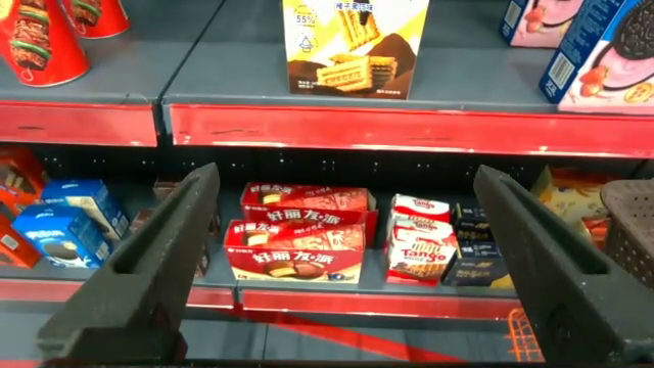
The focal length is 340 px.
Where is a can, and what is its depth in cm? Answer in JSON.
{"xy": [42, 51], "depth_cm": 31.7}
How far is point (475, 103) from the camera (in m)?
0.333
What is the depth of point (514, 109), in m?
0.334
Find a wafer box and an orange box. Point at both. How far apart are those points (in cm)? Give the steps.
Wafer box: at (353, 37), depth ≈ 29.2 cm
Orange box: at (24, 177), depth ≈ 63.3 cm
Difference across the image ≈ 60.2 cm
Depth difference = 63.3 − 29.2 = 34.1 cm
Distance = √(difference across the image² + depth difference²) = √(60.2² + 34.1²) = 69.2 cm
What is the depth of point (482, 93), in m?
0.348
